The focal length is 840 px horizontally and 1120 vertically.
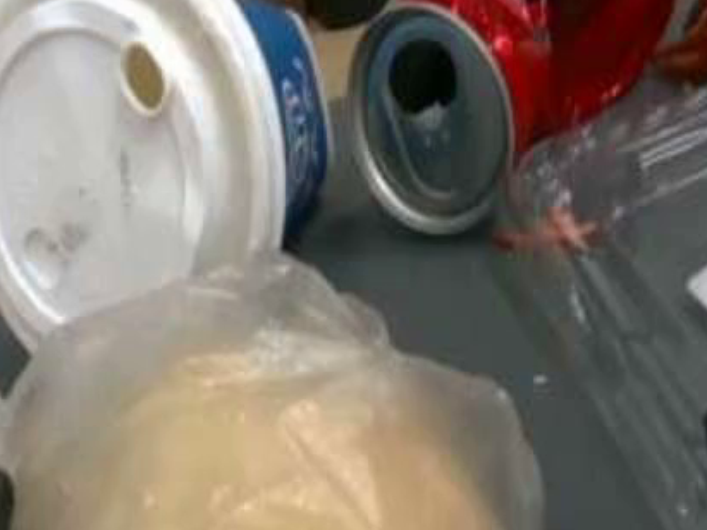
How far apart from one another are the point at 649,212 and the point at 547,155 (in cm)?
3.0

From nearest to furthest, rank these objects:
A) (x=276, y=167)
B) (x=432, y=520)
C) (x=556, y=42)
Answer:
(x=432, y=520) < (x=276, y=167) < (x=556, y=42)

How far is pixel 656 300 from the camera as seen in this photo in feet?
0.667

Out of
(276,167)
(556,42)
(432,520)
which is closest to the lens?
(432,520)

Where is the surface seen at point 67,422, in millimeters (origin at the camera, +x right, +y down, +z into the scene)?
(-38, 16, 110)

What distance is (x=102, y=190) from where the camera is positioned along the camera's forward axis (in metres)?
0.199

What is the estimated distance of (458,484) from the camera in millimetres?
106

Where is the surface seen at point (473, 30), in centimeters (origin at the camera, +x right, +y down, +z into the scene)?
(3.2, -4.6, 23.6)

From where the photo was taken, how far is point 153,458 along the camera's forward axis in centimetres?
9.6

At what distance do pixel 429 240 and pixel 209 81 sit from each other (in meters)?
0.090

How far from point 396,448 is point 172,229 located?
0.106 m

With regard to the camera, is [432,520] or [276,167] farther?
[276,167]

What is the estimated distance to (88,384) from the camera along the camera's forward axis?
0.363 feet

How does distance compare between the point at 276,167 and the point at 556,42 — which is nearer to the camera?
the point at 276,167

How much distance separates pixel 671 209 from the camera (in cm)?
23.3

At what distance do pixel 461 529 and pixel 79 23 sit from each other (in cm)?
13.7

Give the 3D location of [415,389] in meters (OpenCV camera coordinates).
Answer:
(0.008, 0.013, 0.113)

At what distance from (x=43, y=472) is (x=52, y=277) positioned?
10.3 centimetres

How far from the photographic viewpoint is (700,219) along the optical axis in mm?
225

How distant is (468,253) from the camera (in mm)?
248

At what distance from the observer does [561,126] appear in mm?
294
